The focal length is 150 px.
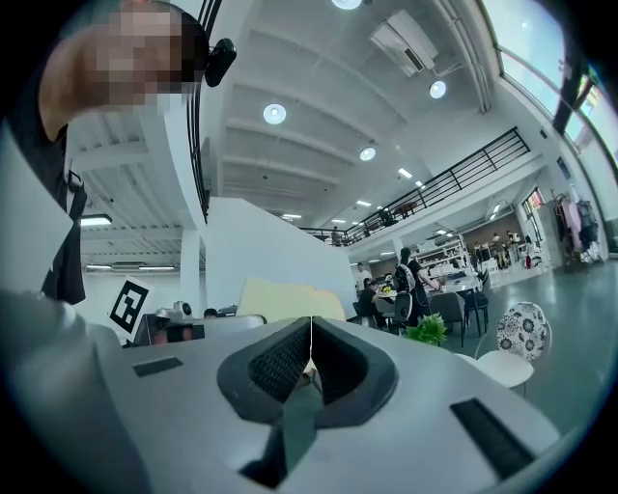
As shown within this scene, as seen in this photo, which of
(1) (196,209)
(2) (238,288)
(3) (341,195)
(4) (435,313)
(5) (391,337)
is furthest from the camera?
(3) (341,195)

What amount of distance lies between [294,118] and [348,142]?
197.7 cm

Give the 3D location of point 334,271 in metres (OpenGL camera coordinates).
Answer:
(0.698, -0.714, -4.001)

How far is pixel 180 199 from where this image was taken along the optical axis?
1328 millimetres

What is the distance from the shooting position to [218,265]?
104.76 inches

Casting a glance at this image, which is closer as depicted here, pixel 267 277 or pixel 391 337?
pixel 391 337

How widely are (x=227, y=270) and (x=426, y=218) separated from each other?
5.483 metres

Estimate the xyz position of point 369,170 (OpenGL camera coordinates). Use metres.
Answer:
(2.294, 2.917, -5.009)

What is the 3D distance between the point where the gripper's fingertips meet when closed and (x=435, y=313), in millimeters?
2240

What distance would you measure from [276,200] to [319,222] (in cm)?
220.4

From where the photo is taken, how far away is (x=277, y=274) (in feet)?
10.314

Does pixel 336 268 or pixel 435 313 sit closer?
pixel 435 313

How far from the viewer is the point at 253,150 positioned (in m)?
4.005

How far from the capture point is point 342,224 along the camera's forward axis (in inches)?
276.21

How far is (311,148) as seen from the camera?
4.335m

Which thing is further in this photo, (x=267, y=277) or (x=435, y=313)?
(x=267, y=277)

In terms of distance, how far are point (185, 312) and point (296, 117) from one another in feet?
16.001

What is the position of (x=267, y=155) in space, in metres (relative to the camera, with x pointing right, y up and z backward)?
(-1.386, 3.014, -4.314)

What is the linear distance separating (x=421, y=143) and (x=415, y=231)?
289.9cm

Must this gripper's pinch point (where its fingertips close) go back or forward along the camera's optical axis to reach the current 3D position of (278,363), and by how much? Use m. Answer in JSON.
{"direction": "back", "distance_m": 0.040}

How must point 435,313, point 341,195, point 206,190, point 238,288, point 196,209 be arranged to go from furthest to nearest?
point 341,195
point 206,190
point 238,288
point 196,209
point 435,313

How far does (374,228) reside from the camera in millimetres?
5676

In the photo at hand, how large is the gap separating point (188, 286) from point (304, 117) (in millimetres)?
4811

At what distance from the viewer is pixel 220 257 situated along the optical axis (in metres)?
2.733

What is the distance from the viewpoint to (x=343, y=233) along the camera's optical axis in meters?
6.818

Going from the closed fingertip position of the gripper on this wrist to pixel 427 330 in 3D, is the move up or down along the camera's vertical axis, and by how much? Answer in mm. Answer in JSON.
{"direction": "down", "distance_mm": 369}

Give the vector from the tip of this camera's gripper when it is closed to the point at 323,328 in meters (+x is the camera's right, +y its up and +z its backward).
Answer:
(0.016, -0.001, 0.019)
